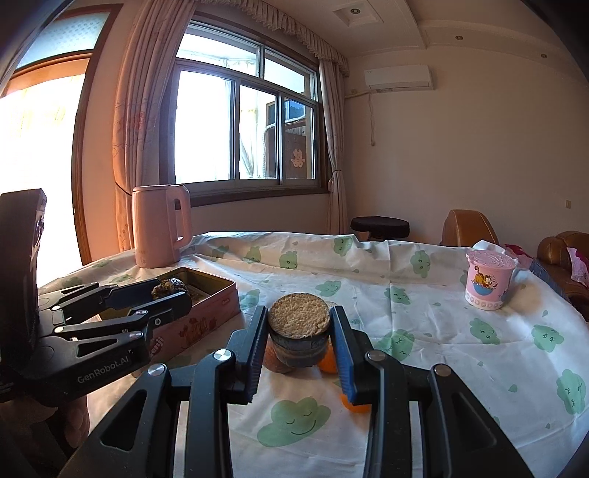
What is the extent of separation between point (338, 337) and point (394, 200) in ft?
8.402

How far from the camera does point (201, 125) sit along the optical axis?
1.296m

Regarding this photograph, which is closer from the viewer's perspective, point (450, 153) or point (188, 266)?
point (188, 266)

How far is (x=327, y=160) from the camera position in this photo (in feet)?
7.785

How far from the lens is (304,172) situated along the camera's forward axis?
91.72 inches

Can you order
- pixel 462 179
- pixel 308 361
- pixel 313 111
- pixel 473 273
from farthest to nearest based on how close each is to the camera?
1. pixel 313 111
2. pixel 462 179
3. pixel 473 273
4. pixel 308 361

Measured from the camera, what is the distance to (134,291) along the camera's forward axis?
154 millimetres

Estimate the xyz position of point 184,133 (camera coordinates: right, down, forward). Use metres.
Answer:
(-0.744, -0.796, 1.215)

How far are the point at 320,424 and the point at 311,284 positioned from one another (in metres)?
0.286

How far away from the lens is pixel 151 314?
4.90 inches

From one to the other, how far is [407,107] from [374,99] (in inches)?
16.62

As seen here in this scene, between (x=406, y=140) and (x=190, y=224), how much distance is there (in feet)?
7.936

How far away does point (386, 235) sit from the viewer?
2.005 meters

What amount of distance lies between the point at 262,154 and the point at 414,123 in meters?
1.689

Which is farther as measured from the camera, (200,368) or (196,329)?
(196,329)

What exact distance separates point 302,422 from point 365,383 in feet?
0.441

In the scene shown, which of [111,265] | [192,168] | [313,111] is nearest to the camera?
[111,265]

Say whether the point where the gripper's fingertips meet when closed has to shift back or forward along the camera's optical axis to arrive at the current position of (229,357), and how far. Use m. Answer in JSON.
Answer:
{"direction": "back", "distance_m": 0.057}

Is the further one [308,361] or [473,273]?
[473,273]

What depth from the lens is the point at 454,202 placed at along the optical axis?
1.913 m

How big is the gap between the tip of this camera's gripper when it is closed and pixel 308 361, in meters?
0.030

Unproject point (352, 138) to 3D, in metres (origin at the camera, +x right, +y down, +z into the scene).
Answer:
(0.666, -1.384, 2.426)

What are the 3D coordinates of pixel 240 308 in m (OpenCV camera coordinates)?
(-0.086, 0.084, 0.332)

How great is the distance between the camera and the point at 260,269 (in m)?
0.487

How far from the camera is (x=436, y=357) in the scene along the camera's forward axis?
8.06 inches

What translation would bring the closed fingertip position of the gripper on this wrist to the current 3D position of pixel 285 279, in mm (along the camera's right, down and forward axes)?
(-24, 16, 315)

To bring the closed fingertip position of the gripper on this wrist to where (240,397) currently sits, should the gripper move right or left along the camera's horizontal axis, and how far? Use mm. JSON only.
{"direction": "left", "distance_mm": 20}
